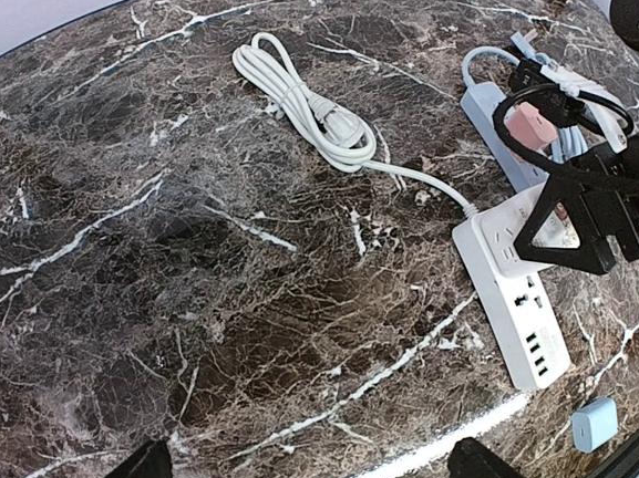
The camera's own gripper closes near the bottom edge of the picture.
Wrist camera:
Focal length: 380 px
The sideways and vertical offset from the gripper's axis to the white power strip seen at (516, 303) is 7 inches right and 2 inches down.
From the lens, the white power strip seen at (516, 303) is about 11 inches away.
